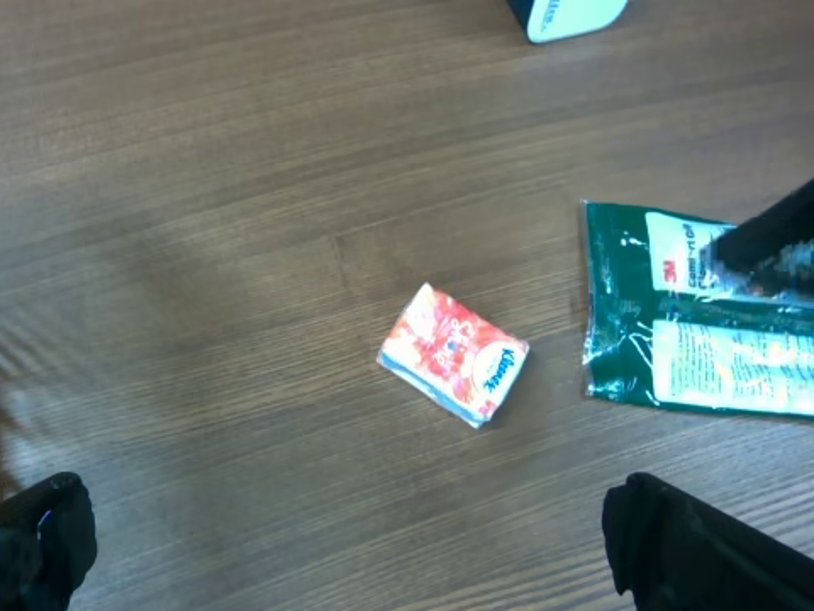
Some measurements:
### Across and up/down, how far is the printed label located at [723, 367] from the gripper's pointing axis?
9.1 inches right, 4.5 inches down.

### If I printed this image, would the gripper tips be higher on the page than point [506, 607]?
Yes.

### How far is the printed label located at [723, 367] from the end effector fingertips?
Approximately 13.4 inches.

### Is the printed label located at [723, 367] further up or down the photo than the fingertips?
Up.

